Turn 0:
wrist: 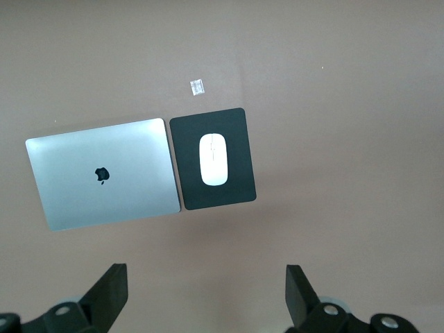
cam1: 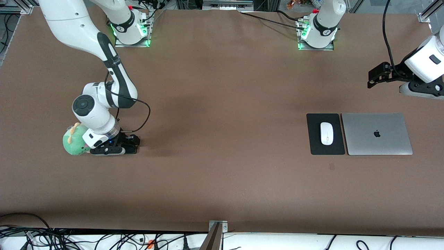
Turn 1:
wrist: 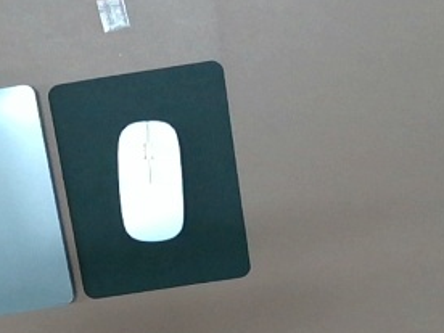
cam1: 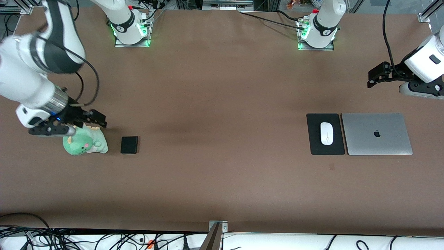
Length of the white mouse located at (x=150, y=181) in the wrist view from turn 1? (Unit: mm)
112 mm
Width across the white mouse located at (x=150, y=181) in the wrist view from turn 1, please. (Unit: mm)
60 mm
